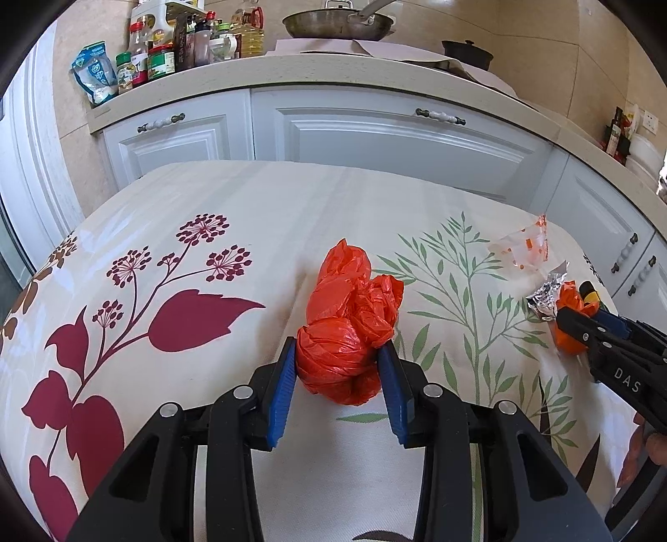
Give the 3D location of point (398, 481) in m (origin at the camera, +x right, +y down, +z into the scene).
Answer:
(0.030, 0.098, 0.093)

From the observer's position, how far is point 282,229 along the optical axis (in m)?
0.226

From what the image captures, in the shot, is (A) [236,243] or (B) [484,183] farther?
(B) [484,183]

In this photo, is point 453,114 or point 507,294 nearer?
point 507,294

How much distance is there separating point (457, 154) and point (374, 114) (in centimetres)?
22.9

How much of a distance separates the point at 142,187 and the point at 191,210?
0.177 metres

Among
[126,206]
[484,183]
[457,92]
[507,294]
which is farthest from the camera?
[484,183]

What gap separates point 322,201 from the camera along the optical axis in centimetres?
26.5

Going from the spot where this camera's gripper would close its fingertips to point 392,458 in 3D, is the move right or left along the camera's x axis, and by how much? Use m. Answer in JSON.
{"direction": "right", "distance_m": 0.028}

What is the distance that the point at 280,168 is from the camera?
331mm

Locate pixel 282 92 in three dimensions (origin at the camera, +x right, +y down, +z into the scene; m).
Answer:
(-0.106, -0.360, 0.387)

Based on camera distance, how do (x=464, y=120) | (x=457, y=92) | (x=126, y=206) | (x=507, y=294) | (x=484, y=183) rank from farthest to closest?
(x=484, y=183), (x=464, y=120), (x=457, y=92), (x=126, y=206), (x=507, y=294)

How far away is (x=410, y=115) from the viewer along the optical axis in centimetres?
44.1

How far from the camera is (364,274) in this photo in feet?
0.430

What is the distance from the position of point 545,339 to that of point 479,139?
1.758 feet

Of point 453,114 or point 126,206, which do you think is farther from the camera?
point 453,114

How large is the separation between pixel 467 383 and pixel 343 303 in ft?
0.311

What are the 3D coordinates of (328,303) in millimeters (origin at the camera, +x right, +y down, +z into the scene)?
(-4, 11, 116)

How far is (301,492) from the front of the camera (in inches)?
3.46

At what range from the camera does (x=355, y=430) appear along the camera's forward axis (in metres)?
0.113

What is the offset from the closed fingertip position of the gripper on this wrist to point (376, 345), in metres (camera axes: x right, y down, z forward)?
(0.017, -0.007, -0.025)

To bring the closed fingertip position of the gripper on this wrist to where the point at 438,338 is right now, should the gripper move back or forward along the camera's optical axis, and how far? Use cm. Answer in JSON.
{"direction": "forward", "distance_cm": 2.3}

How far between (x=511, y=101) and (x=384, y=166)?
0.373 metres

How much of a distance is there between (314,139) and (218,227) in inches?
13.83

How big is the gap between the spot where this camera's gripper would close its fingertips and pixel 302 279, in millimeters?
68

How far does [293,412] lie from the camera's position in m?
0.117

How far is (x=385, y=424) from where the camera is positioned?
0.115 meters
